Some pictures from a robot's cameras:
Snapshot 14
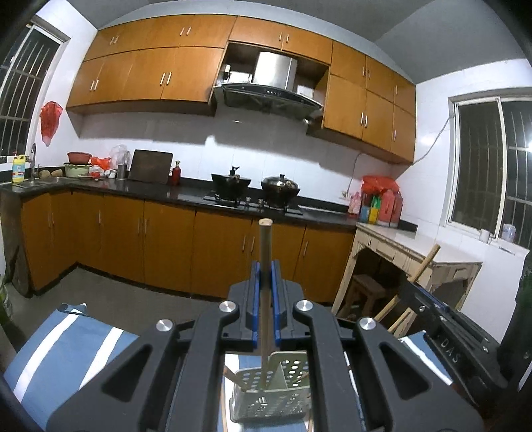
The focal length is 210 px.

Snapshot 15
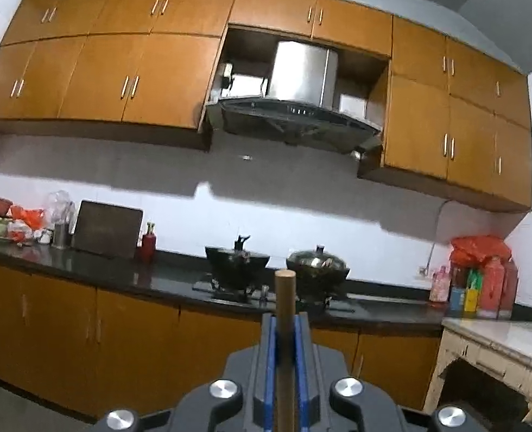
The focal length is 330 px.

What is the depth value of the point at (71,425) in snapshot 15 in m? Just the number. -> 1.17
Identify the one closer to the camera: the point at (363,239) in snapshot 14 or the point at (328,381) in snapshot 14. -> point at (328,381) in snapshot 14
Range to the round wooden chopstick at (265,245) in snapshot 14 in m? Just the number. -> 0.11
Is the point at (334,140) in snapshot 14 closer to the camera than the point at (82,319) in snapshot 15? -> nope
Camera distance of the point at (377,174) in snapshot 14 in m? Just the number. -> 2.06
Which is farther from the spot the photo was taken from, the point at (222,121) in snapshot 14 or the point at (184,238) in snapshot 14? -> point at (222,121) in snapshot 14
